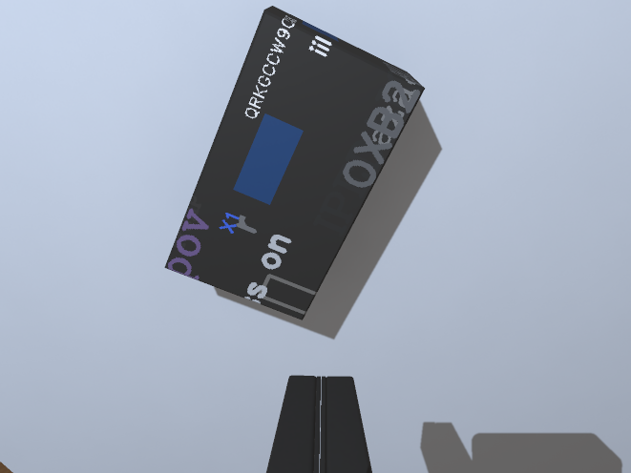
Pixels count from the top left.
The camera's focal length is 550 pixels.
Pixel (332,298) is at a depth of 25.1 centimeters.
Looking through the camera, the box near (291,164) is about 18.5 centimeters away.
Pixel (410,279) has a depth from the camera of 24.8 centimeters.
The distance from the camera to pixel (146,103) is 21.5 centimeters.
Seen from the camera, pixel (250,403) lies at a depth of 27.7 centimeters.
